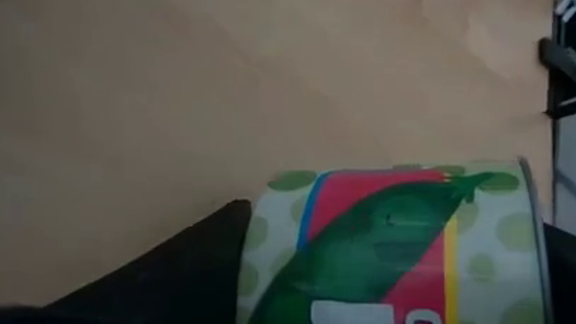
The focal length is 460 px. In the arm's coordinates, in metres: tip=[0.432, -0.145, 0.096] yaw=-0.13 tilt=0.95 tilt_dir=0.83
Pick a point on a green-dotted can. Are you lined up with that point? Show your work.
Green-dotted can: at (392, 283)
Going straight down, the gripper lands at: (374, 225)
Offset right in the image: about -0.020 m (as if seen from straight overhead; perspective puts the point's pixel right of the landing spot)
Offset up in the image: about -0.017 m
Image right, in the arm's axes = (cos(yaw), sin(yaw)) = (cos(-0.13), sin(-0.13)) = (0.992, -0.130)
Image up, in the arm's axes = (-sin(yaw), cos(yaw)) = (0.130, 0.992)
Move = offset right * image right + offset up * image up = -0.020 * (0.992, -0.130) + (-0.017) * (0.130, 0.992) = (-0.022, -0.014) m
Goal = tip + move = (0.432, -0.145) + (-0.022, -0.014) = (0.410, -0.159) m
Distance to move = sqrt((-0.022)^2 + (-0.014)^2) = 0.026 m
Lined up (within 0.02 m)? 0.026 >= 0.02, so no
